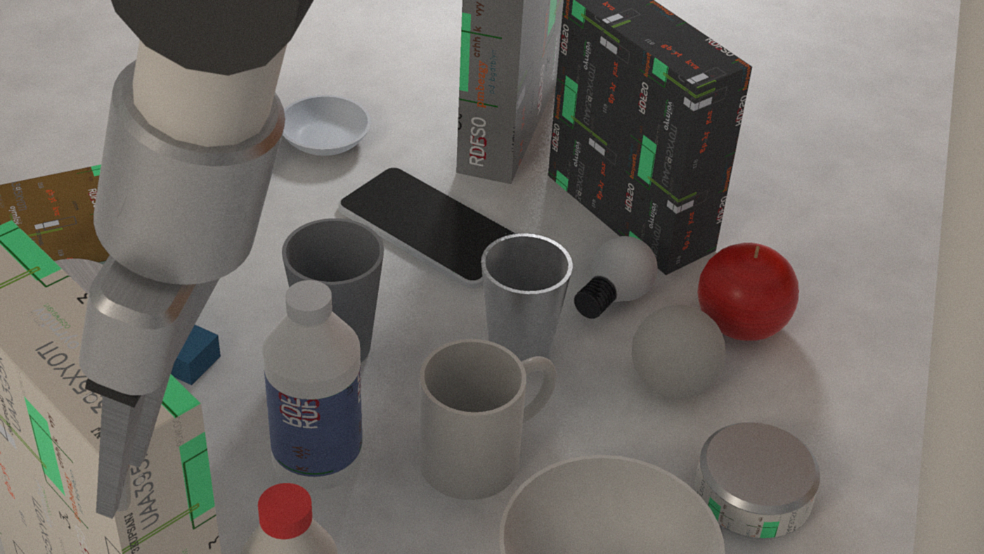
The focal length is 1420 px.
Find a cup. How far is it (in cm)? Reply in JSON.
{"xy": [520, 310], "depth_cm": 105.0}
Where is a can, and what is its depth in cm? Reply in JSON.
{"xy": [758, 479], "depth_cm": 98.9}
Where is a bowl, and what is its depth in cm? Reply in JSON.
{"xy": [325, 124], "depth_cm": 133.1}
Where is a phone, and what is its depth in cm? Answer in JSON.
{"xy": [424, 223], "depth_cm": 122.3}
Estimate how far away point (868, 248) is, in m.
1.238
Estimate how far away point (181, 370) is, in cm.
107.5
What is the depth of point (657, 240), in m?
1.189
